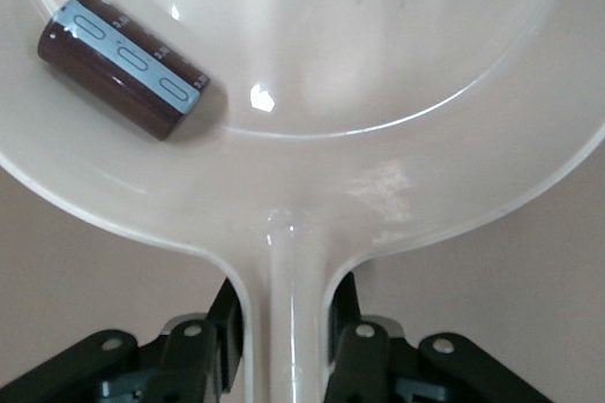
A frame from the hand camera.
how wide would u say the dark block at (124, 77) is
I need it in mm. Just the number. 31
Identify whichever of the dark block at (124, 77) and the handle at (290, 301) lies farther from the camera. dark block
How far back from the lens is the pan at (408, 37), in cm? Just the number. 18.0
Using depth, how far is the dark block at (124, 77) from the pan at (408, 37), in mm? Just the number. 110
